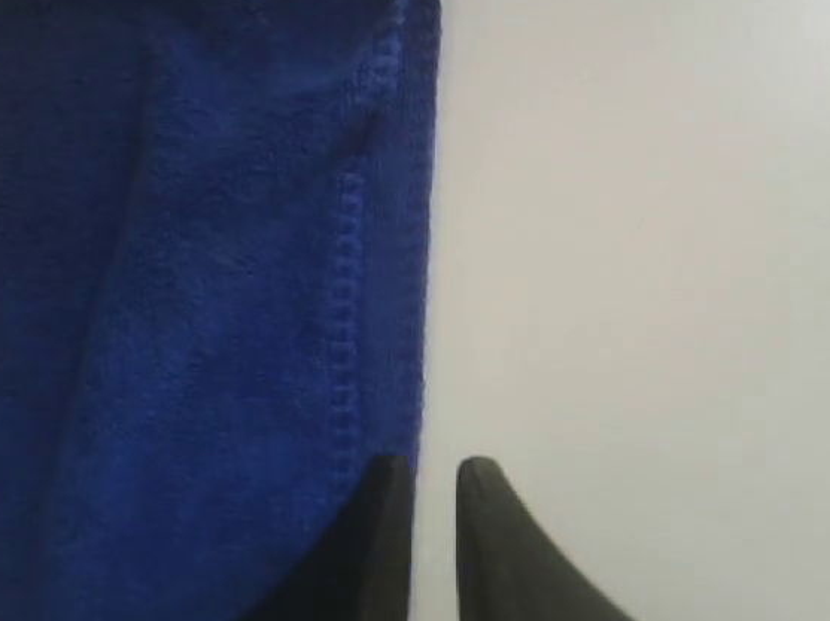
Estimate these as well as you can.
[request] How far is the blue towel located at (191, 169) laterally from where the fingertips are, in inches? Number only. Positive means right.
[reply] -2.0
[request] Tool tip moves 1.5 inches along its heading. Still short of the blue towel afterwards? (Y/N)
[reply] Y
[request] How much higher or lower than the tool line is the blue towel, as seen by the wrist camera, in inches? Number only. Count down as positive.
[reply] -1.8
